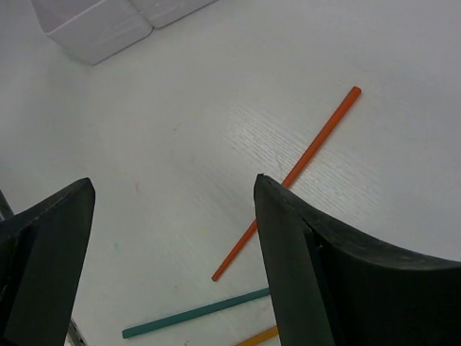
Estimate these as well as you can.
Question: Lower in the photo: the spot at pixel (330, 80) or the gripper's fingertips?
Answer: the gripper's fingertips

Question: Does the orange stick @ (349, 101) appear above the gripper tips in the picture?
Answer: yes

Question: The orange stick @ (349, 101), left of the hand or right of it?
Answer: right

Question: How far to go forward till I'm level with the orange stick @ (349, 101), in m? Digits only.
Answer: 0.124

